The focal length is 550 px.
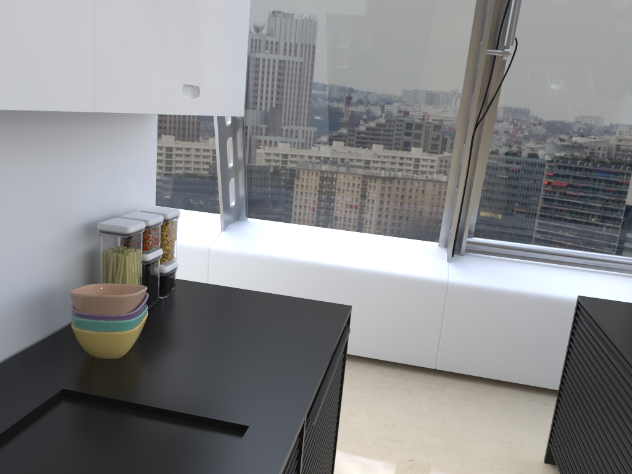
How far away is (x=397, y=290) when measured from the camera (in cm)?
339

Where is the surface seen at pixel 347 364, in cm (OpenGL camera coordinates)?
(20, -82, -352)

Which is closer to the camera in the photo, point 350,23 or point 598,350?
point 598,350

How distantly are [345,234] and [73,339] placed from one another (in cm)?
247

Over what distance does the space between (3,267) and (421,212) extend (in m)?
2.77

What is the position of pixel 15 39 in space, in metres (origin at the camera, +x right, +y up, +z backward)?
(-0.49, 0.32, -0.89)

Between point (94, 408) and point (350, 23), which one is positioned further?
point (350, 23)

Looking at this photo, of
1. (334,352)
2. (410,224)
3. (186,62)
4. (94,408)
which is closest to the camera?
(94,408)

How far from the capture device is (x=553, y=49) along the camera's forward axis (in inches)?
121

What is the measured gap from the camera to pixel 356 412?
2959mm

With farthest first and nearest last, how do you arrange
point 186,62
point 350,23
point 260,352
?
point 350,23, point 260,352, point 186,62

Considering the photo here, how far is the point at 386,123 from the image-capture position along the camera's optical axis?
11.4ft

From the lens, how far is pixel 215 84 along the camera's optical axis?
1726mm

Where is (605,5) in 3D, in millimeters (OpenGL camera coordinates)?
(1540, 1234, -2915)

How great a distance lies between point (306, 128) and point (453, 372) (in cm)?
186

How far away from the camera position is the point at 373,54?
3.30 m

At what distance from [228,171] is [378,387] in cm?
171

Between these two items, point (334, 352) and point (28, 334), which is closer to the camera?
point (28, 334)

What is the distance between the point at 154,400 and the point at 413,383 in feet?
7.58

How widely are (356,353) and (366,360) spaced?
0.12 metres

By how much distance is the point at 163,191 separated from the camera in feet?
13.4

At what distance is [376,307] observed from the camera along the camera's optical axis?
3.43 meters

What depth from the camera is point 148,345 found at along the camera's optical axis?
5.23 feet
